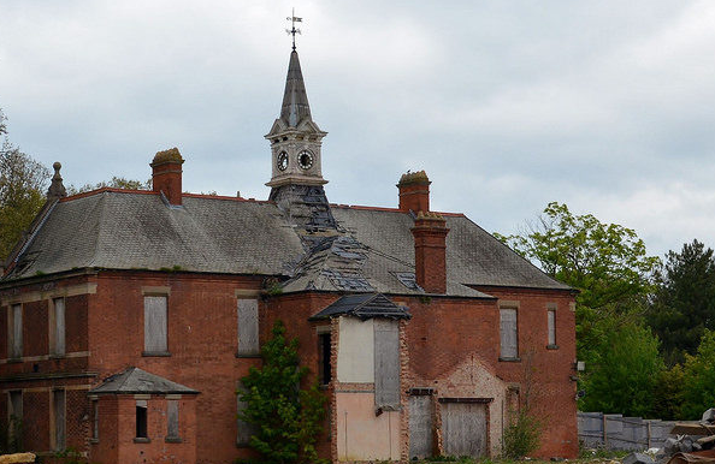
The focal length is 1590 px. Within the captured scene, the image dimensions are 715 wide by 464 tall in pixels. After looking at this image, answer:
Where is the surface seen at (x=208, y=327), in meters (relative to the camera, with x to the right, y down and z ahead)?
(-4.70, 3.02, 50.31)

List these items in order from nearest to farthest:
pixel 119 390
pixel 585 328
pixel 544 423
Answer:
pixel 119 390, pixel 544 423, pixel 585 328

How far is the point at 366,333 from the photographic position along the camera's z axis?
4899cm

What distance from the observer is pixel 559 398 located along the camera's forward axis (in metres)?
57.4

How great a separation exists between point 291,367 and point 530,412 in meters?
10.0

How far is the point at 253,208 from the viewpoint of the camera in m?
55.5

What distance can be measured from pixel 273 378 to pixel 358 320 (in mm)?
3478

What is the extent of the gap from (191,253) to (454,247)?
37.5 ft

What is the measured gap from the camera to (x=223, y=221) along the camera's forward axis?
53819 mm

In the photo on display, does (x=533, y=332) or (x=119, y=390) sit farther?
(x=533, y=332)

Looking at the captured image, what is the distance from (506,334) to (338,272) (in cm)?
823

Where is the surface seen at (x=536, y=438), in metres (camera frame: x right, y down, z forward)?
(6.13, 7.08, 54.61)

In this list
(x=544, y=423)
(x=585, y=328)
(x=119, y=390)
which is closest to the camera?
(x=119, y=390)

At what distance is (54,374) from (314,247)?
9949 millimetres

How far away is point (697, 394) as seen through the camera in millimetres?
67750

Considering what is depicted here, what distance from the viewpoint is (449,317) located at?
53072 mm

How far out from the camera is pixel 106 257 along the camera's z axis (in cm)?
4889

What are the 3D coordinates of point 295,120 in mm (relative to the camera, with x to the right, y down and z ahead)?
(-2194, -3941, 56378)

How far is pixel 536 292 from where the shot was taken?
57.6m

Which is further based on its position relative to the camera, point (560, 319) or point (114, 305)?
point (560, 319)

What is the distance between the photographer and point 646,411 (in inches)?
2763

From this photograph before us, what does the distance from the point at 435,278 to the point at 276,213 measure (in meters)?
6.31

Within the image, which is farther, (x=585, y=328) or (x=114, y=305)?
(x=585, y=328)
